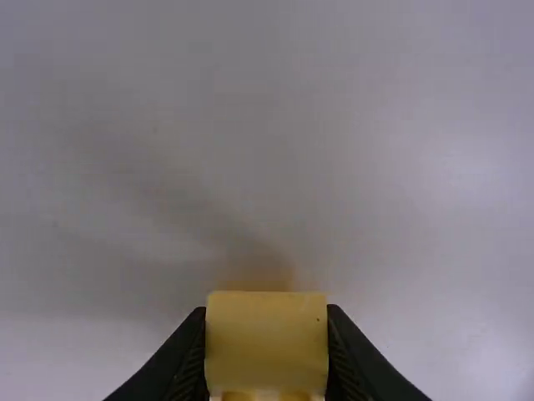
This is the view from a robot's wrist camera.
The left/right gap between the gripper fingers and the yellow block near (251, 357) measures 4 millimeters to the left.
